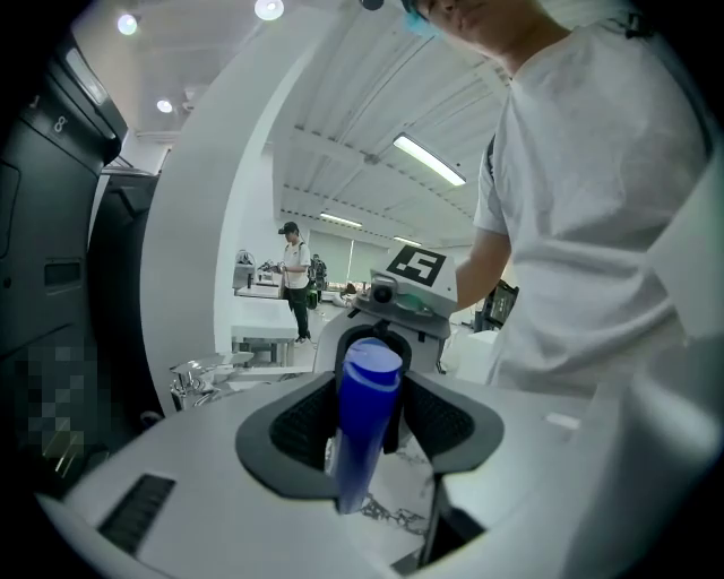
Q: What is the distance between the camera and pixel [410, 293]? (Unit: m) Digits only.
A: 0.164
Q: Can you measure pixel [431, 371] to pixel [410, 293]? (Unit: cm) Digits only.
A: 7.4
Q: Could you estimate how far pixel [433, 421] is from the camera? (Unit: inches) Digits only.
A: 2.7
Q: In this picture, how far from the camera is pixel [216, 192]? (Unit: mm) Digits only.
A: 326
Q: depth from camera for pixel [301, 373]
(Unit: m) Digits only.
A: 0.391
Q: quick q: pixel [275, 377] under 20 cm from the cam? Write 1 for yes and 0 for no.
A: 0
